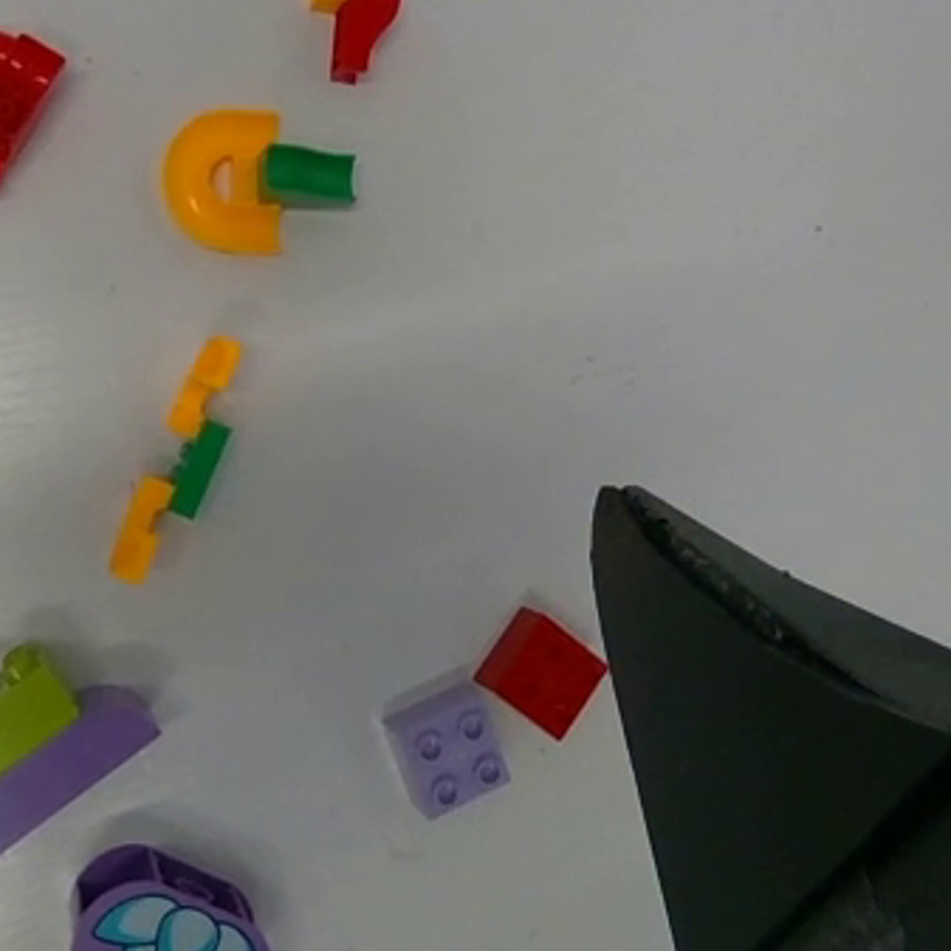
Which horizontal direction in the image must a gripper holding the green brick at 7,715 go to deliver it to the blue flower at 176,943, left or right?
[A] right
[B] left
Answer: [A]
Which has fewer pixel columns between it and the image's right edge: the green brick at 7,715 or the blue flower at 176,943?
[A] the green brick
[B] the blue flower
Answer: [B]
